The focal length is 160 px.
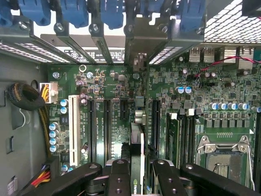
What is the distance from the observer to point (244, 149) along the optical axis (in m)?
0.212

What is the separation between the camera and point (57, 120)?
20.2 centimetres

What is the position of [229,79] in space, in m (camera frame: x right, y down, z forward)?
(0.130, -0.027, 0.209)

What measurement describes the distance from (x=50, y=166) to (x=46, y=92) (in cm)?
8.6

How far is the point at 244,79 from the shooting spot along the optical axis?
0.211m

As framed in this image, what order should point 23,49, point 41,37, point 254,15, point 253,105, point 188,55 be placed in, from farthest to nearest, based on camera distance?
point 253,105
point 188,55
point 23,49
point 41,37
point 254,15

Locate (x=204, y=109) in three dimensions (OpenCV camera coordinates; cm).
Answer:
(9.9, 1.2, 21.1)

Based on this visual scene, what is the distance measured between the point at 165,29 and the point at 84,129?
0.512 feet

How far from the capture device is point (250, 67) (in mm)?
180

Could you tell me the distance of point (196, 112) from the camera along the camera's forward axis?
193mm

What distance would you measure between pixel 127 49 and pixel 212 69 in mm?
133

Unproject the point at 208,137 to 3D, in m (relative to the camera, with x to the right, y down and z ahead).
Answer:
(0.104, 0.051, 0.213)

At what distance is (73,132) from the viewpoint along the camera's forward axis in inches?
7.71

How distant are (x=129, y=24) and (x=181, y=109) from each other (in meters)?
0.131

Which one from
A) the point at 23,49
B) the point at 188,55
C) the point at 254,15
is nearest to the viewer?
the point at 254,15

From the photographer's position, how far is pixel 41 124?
197mm

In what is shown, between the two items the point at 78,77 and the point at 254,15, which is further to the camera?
the point at 78,77

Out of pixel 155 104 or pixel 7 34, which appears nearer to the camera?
pixel 7 34

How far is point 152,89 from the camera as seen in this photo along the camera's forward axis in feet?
0.677

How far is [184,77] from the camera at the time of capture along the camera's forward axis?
0.207 metres

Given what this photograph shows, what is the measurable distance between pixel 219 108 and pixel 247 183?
0.113 m

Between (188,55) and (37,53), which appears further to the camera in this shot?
(188,55)
